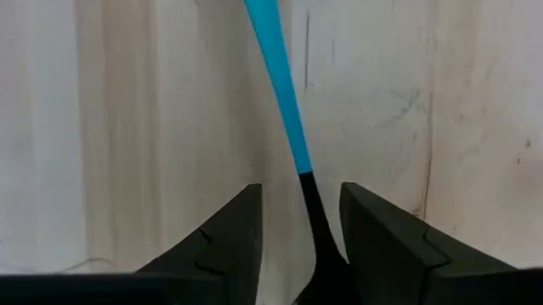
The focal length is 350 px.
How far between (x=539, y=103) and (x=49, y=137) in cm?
16.9

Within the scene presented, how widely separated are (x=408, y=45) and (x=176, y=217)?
9.9 cm

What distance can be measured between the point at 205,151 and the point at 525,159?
4.31 inches

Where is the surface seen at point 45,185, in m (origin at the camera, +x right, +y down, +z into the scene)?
(-0.081, 0.012, 0.126)

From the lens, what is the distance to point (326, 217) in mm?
110

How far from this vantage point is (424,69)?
11.5 cm

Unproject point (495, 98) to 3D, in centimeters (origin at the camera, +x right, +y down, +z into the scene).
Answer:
(7.5, -1.8, 11.5)

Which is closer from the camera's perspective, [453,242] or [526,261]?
[453,242]

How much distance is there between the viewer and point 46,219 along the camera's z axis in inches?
5.00

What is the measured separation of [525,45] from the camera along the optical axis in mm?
113

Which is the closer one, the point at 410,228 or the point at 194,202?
the point at 410,228

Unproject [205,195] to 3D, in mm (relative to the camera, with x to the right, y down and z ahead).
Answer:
(-23, 15, 123)

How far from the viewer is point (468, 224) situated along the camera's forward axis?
0.394 feet

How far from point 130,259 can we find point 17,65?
78mm

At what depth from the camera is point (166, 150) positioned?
12.2 cm

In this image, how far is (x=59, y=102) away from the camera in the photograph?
0.122 m

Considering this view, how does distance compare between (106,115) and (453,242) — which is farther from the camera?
(106,115)

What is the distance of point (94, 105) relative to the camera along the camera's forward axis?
0.122m

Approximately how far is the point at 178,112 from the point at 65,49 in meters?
0.044

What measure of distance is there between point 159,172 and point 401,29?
9.6cm

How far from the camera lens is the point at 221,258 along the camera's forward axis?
0.209ft
